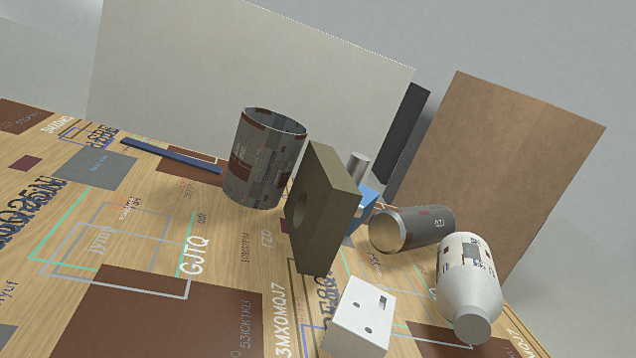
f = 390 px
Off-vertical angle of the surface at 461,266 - 52 degrees
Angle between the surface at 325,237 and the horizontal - 90 degrees
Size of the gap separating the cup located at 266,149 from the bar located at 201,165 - 14 mm
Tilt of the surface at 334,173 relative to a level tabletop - 0 degrees
